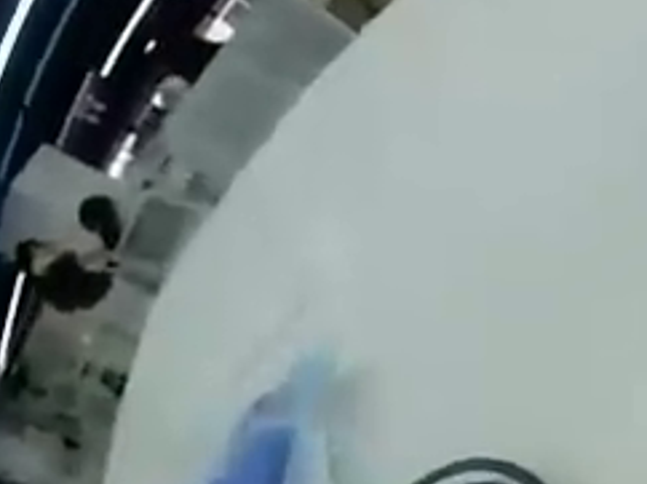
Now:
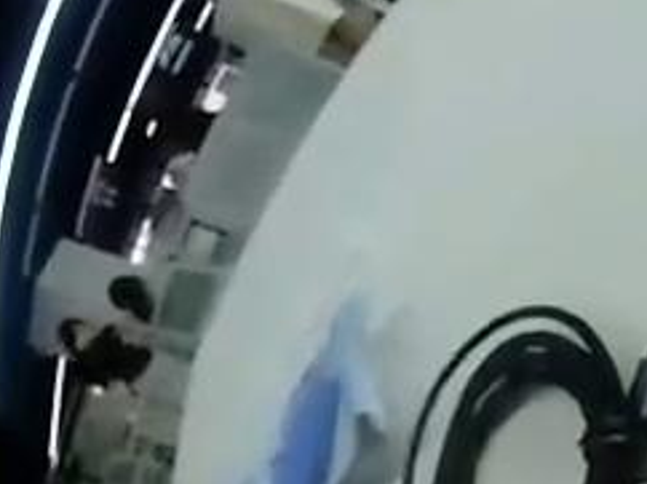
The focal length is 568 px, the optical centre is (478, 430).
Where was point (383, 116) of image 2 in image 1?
[384, 111]
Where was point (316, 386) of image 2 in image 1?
[267, 430]
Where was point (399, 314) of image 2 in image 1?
[359, 370]
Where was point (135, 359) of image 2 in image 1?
[93, 287]
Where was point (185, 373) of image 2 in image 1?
[144, 308]
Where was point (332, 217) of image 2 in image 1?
[311, 213]
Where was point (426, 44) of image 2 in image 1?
[445, 40]
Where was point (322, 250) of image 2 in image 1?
[295, 247]
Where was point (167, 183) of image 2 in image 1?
[157, 102]
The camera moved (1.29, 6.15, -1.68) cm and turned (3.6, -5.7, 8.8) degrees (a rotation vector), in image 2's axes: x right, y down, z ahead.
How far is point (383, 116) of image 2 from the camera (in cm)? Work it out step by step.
Same point in image 1: (384, 111)
Lens distortion: too large to triangulate
Estimated depth ≈ 47.9 cm
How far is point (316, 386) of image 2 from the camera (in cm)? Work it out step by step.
Same point in image 1: (267, 430)
Lens distortion: too large to triangulate
Estimated depth ≈ 33.4 cm
